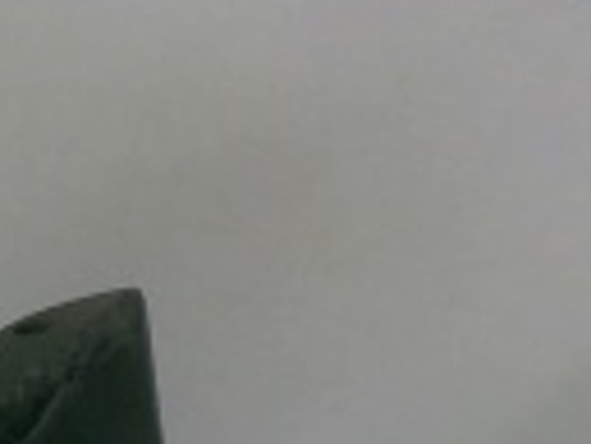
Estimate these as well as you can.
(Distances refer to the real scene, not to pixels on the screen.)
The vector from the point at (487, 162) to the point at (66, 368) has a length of 124 mm.
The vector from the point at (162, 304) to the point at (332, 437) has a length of 37 mm.
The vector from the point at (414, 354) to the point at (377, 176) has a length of 40 mm.
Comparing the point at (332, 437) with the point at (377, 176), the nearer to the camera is the point at (332, 437).
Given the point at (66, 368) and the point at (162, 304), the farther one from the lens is the point at (162, 304).
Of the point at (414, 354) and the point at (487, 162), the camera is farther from the point at (487, 162).
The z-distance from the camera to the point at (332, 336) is 165 mm.
